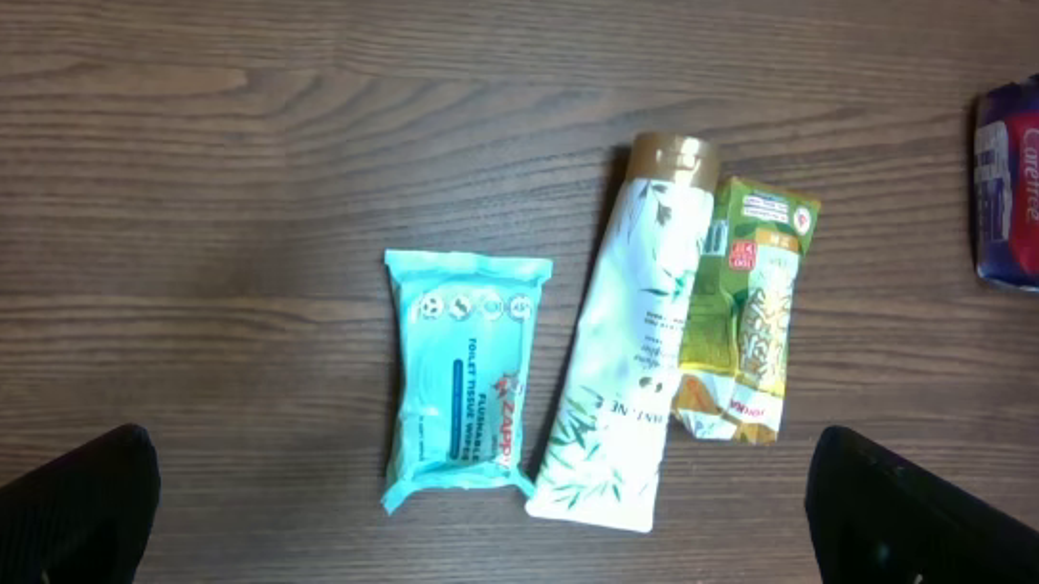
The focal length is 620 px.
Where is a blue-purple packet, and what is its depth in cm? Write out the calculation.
Pixel: (1028, 127)
Edge pixels: (1027, 81), (1027, 288)
Span in pixels = 288 - 81 = 207 px
Physical span ~ 12.2 cm
Depth = focal length * physical span / span in pixels = 620 * 12.2 / 207 = 36.5 cm
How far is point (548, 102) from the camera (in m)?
0.36
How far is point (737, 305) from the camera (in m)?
0.32
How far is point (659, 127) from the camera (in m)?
0.37
